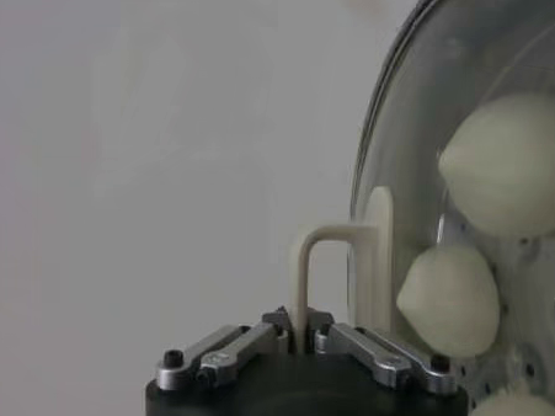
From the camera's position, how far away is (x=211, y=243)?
48.6cm

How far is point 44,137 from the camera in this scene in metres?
0.476

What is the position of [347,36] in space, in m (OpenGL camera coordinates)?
(0.089, 0.217, -0.514)

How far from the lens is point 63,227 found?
1.550ft

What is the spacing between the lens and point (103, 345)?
469 mm

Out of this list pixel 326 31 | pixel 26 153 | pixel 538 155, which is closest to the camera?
pixel 538 155

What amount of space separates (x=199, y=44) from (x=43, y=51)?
184 mm

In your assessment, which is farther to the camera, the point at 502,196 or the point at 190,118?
the point at 190,118

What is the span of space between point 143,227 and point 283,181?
0.176 m

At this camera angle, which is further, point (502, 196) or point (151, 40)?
point (151, 40)

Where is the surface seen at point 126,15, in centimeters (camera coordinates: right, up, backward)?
(-18.3, 23.2, -49.1)

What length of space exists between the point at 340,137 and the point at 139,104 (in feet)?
0.811

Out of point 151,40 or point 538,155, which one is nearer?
point 538,155

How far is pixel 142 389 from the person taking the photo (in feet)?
1.546

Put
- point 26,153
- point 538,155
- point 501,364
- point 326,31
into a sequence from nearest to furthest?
point 538,155 → point 501,364 → point 26,153 → point 326,31

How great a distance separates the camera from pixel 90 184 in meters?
0.478

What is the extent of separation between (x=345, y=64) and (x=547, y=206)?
0.365 meters

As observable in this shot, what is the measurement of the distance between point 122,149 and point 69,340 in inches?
9.09

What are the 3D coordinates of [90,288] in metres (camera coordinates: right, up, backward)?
(-0.219, -0.094, -0.471)

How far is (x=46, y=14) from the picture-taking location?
48.3 centimetres

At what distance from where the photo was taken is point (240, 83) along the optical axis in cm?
49.9

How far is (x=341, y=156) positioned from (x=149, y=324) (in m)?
0.308

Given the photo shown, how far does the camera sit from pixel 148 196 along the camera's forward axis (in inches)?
18.98
